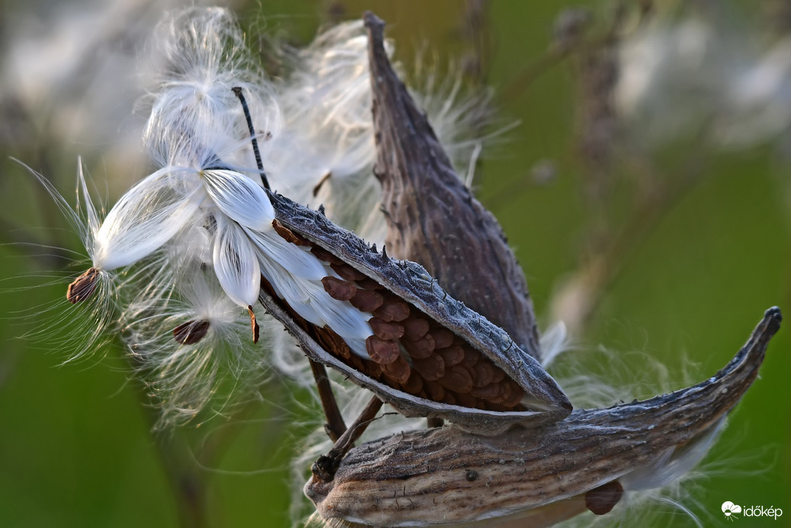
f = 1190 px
Ignore everything else; how wide is the grey-brown pod near [438, 317]? Measure in centimeters.
2.4 centimetres

Tell me how far into the scene the grey-brown pod near [438, 317] sits, measured from the camera. Measure in centimeters.
23.2 centimetres

